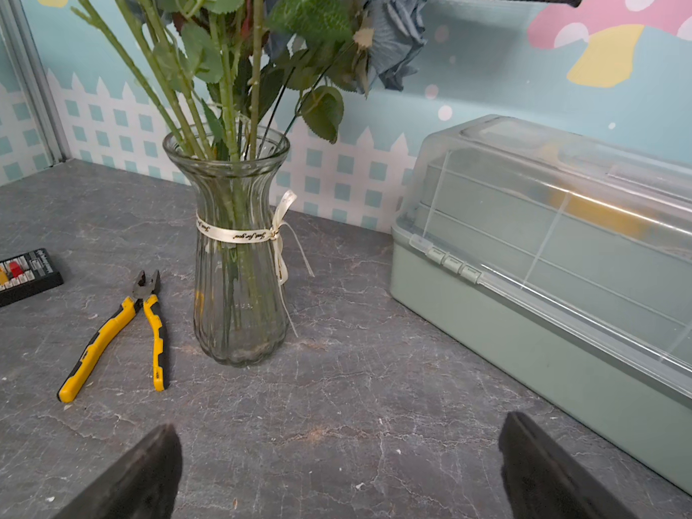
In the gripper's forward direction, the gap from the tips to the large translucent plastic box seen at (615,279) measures 185 mm.
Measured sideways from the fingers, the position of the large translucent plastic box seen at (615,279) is 235 mm to the right.
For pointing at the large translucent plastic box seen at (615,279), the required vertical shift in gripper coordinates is down.
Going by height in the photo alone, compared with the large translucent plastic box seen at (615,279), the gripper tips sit lower.
